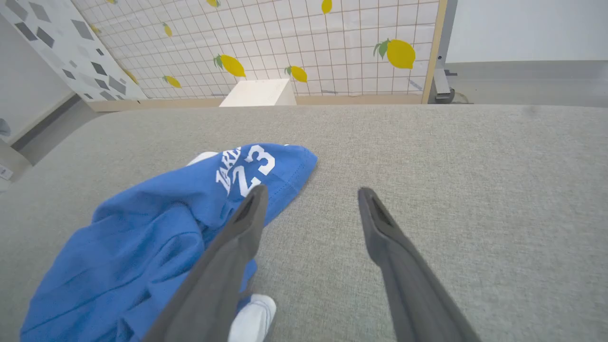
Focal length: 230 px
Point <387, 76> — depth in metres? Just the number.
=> 0.749
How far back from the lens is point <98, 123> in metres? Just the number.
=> 0.471
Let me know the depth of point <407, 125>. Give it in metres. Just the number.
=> 0.270
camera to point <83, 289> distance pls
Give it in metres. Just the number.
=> 0.138
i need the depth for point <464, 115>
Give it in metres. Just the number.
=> 0.268
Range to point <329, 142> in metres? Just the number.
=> 0.271
